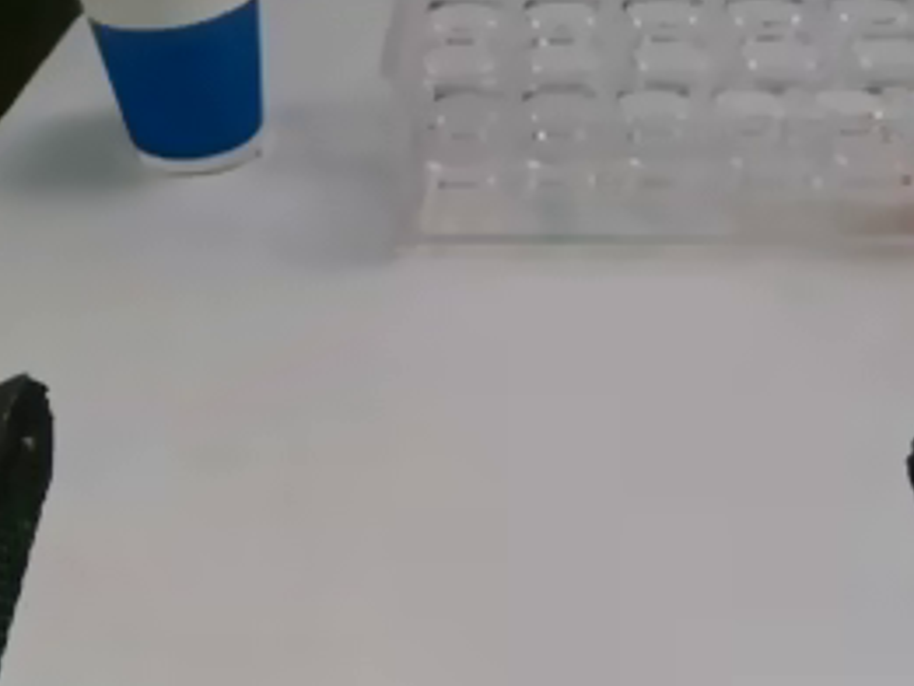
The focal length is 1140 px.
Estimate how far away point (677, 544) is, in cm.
32.5
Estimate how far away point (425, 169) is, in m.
0.432
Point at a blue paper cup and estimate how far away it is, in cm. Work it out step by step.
Location: (180, 43)
Edge pixels: (95, 40), (256, 34)
Size in pixels = √((256 − 95)² + (40 − 34)²) = 161 px
Actual size ≈ 6.4 cm
Depth = focal length × actual size ÷ size in pixels = 1140 × 6.4 ÷ 161 = 45.3 cm
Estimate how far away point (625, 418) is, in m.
0.364
